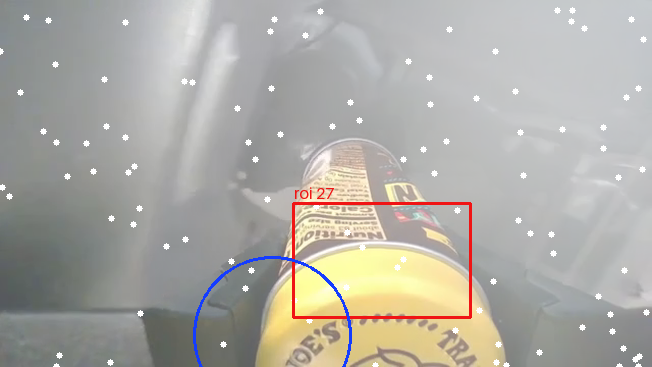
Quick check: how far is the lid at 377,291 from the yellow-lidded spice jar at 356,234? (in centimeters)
1.6 centimeters.
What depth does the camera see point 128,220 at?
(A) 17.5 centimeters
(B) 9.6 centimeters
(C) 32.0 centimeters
A
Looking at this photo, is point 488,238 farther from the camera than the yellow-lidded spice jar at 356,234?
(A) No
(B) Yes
B
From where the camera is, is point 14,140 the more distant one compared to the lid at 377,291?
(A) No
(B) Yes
B
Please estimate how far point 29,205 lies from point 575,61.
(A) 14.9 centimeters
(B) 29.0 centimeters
B
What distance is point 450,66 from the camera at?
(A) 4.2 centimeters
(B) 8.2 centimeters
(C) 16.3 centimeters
C
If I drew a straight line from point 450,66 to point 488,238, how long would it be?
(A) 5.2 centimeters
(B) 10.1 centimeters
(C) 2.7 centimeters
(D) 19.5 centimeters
B
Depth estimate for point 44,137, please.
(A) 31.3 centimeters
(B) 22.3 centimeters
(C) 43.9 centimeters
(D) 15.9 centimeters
D
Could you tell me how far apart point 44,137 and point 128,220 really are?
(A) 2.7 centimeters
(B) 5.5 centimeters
B
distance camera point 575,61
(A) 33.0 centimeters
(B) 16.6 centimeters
B
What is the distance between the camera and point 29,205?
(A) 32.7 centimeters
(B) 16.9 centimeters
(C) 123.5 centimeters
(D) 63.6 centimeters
B
